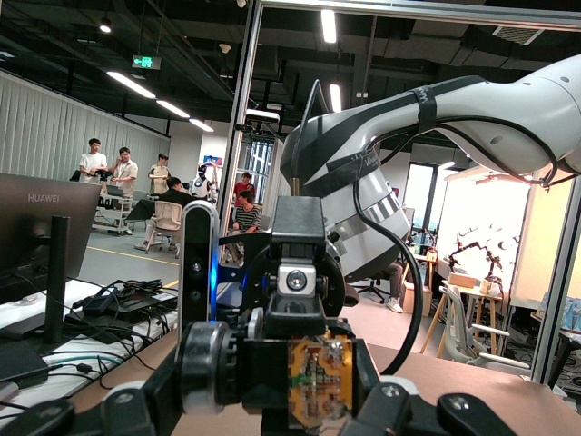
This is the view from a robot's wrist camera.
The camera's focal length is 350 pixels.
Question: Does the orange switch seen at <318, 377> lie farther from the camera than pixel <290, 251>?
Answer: no

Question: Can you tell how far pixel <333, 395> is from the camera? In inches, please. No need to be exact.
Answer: 5 in

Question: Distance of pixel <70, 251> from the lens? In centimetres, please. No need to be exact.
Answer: 111 cm

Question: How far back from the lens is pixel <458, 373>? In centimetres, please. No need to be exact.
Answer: 118 cm

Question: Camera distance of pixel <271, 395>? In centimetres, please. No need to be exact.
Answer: 13 cm

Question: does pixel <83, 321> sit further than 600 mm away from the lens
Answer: yes

